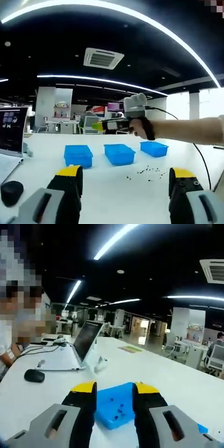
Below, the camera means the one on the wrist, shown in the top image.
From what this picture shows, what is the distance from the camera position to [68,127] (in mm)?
3065

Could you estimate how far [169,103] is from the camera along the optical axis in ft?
14.808

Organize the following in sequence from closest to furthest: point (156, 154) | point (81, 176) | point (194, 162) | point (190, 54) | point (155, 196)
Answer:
point (81, 176) < point (155, 196) < point (194, 162) < point (156, 154) < point (190, 54)

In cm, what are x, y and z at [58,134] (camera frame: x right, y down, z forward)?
(-58.8, 23.4, 101.2)

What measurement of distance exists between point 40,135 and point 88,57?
218.6cm

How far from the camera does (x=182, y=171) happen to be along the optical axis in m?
0.076

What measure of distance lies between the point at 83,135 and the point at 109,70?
8.928 ft

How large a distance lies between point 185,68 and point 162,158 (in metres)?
3.177

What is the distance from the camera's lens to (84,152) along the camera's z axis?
49.9 cm

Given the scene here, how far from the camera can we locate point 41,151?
1.524 ft

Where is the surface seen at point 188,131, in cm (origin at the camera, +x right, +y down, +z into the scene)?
(20.0, 4.9, 21.6)

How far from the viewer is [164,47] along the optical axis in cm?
179.6

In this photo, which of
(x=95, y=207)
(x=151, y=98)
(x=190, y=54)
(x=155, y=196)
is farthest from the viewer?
(x=151, y=98)

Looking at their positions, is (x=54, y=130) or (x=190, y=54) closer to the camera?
(x=190, y=54)

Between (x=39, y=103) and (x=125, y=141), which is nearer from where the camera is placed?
(x=125, y=141)

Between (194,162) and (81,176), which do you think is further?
(194,162)

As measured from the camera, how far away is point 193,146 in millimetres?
635

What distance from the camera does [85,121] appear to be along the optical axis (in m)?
2.745

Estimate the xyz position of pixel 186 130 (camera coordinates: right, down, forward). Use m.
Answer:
(0.196, 0.047, 0.220)

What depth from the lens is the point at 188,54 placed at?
1.762 meters

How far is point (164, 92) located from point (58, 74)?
4747 millimetres

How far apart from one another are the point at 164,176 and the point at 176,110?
4.860 m

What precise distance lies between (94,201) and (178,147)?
755mm
